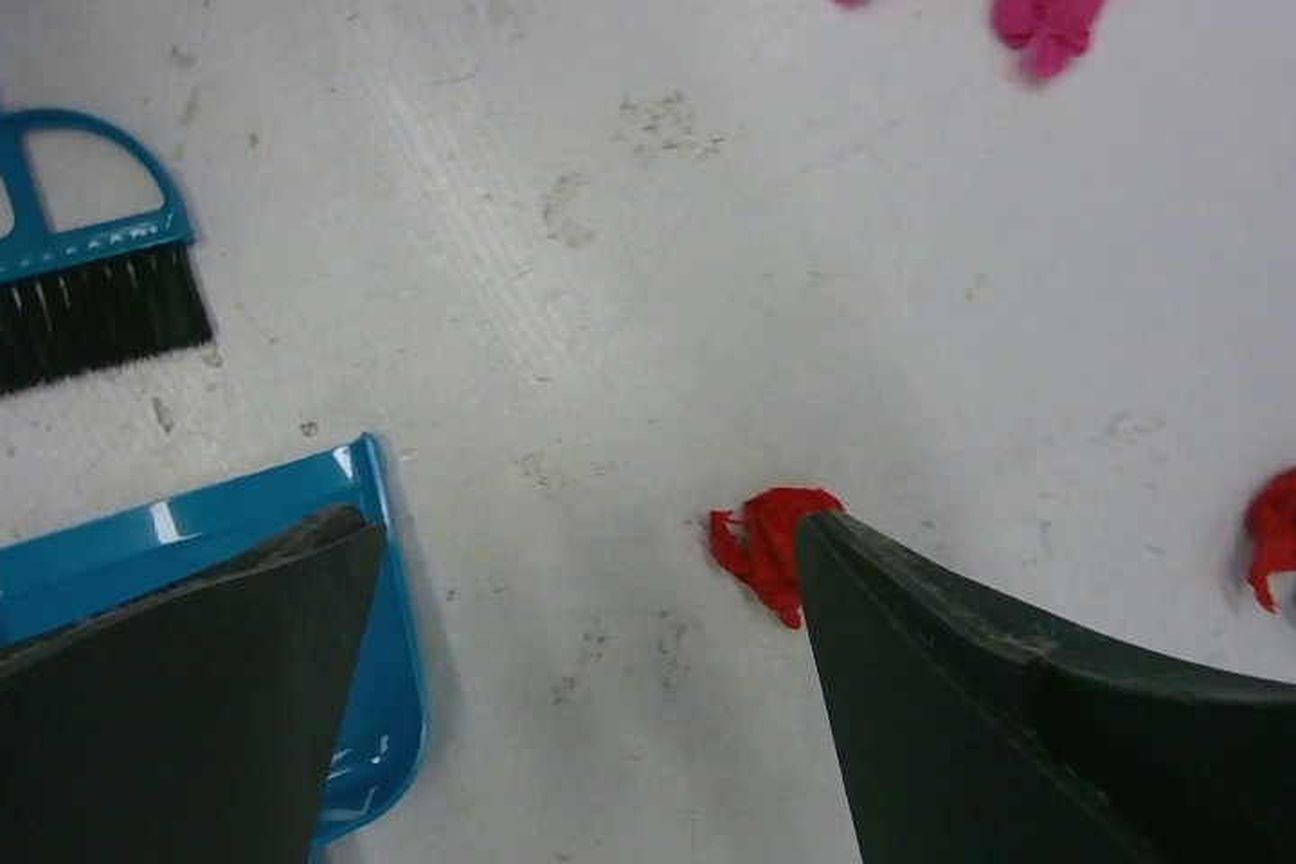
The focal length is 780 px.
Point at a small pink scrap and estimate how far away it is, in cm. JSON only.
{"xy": [1062, 44], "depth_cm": 28.7}
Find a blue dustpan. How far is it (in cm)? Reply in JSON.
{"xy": [29, 585], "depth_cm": 23.8}
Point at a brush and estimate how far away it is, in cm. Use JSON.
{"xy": [45, 305], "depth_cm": 23.9}
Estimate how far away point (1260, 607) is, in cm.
31.1
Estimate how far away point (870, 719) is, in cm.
10.7
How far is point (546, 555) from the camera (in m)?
0.266
